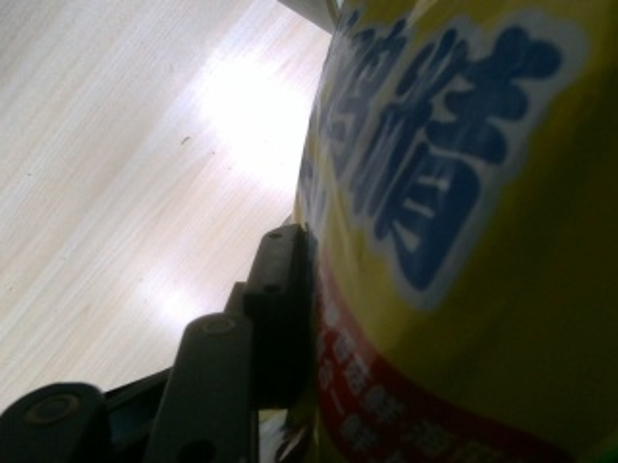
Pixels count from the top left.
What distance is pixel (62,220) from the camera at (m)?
0.192 m

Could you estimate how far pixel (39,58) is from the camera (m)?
0.160 m

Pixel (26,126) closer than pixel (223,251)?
yes

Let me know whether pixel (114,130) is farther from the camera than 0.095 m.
yes

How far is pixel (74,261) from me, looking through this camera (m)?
0.204 m

